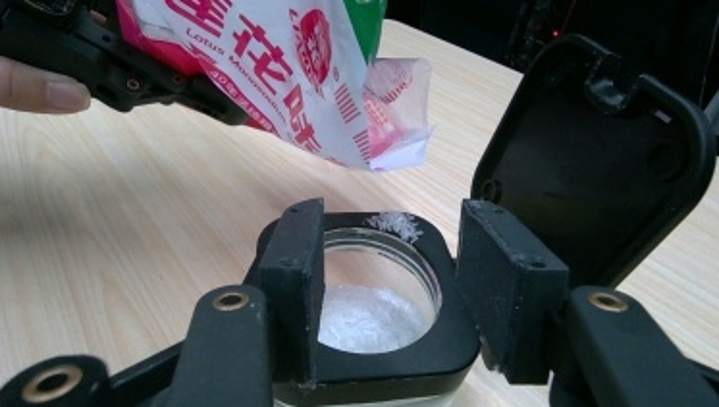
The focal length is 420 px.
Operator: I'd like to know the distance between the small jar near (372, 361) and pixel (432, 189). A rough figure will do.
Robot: 9 in
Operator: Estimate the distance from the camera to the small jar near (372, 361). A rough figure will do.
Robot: 5 in
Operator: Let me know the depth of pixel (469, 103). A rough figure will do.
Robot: 18 in
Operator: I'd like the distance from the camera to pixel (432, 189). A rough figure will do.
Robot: 13 in
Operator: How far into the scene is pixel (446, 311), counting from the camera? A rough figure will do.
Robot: 6 in
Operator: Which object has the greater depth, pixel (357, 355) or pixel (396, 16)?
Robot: Pixel (396, 16)
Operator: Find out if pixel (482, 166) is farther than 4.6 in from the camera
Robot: Yes
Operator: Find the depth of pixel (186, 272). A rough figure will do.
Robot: 10 in
